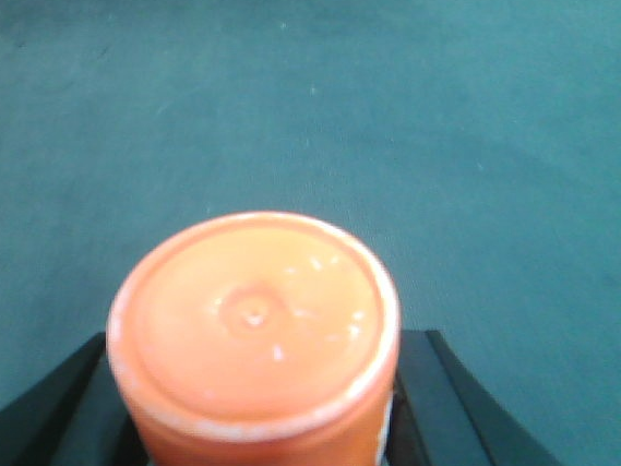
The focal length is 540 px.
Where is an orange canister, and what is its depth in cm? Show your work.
Location: (253, 326)
Opposite edges: (108, 355), (396, 355)
Size in the image = 396 - 108 = 288 px
Real size ≈ 4.3 cm
Depth = focal length × real size / size in the image = 540 × 4.3 / 288 = 8.1 cm
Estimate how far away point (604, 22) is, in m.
0.606
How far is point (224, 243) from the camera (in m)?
0.098
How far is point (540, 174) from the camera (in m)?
0.464
